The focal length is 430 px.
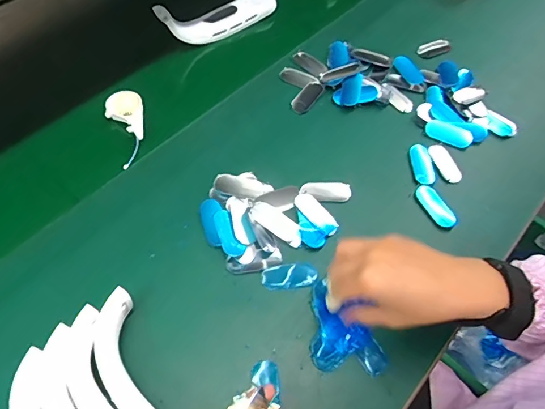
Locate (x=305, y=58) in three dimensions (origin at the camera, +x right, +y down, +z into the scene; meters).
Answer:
(0.046, -0.208, 0.612)

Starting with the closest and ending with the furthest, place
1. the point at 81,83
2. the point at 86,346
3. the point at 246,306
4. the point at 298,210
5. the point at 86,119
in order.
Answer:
the point at 86,346 → the point at 246,306 → the point at 298,210 → the point at 86,119 → the point at 81,83

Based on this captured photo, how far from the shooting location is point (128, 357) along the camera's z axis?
1.315ft

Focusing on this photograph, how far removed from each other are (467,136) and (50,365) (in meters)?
0.519

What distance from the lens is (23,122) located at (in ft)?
6.779

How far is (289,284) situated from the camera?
44.3cm

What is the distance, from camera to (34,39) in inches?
84.23

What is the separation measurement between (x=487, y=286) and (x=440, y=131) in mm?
265

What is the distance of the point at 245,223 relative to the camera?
0.472 meters

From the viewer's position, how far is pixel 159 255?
0.454 m

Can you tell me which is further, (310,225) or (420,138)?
(420,138)

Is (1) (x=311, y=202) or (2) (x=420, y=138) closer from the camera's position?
(1) (x=311, y=202)

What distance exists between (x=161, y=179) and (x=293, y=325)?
8.77 inches

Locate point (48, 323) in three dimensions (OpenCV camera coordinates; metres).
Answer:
(-0.223, 0.118, 0.429)

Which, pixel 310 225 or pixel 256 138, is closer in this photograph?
pixel 310 225

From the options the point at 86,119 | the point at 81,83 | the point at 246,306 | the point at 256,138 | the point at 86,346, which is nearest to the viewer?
the point at 86,346

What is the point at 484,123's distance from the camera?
1.802 feet

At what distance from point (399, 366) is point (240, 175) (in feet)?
0.866

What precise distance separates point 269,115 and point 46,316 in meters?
0.336

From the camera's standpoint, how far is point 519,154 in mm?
540

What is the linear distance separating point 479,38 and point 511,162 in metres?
0.228

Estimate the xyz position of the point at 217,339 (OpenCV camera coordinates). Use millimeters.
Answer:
(-54, 130, 417)

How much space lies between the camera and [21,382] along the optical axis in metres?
0.346
